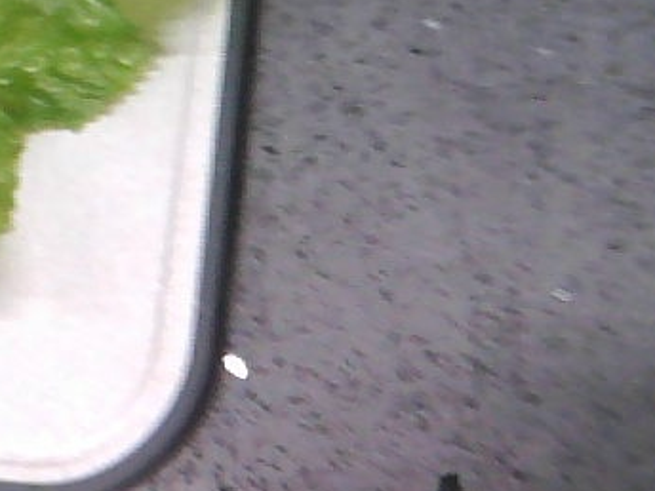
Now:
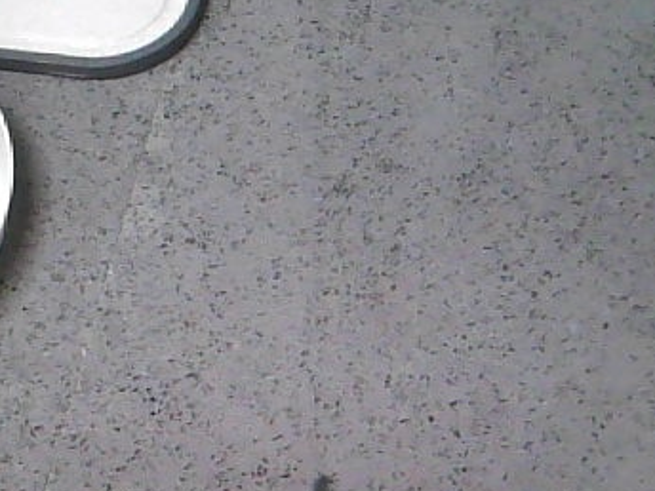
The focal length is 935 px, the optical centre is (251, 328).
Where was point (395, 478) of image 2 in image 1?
out of view
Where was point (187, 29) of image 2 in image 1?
[196, 396]
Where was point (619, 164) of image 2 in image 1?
out of view
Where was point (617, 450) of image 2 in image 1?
out of view
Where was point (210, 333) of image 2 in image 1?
out of view
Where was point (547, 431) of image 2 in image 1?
out of view
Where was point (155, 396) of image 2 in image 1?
out of view
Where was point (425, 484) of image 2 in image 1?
out of view
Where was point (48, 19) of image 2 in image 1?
out of view
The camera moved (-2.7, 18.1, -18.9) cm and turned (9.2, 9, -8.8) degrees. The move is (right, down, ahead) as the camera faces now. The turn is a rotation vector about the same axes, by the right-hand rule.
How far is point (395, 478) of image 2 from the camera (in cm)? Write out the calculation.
Same point in image 1: out of view, so can't triangulate
Depth ~ 31.3 cm
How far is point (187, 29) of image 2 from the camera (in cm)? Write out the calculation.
Same point in image 1: (196, 396)
Lens distortion: small
Corrected for the turn = (196, 396) rotated by (-9.2, -9, 8.8) degrees = (21, 532)
Disparity in y = 532 - 29 = 503 px
Pixels from centre = 532 - 328 = 204 px
Depth = (focal length * move down - pixels from centre * move ahead) / disparity = (935 * 18.1 - 204 * (-18.9)) / 503 = (16923.5 - (-3855.6)) / 503 = 20779.1 / 503 = 41.3 cm
